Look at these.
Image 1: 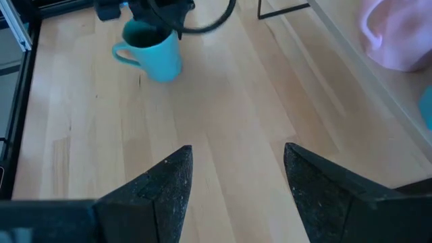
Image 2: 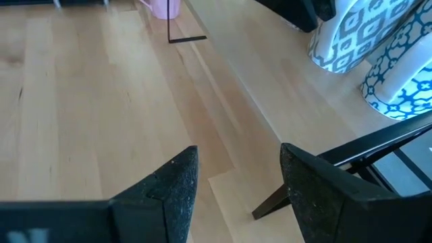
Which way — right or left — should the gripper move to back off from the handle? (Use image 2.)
Left.
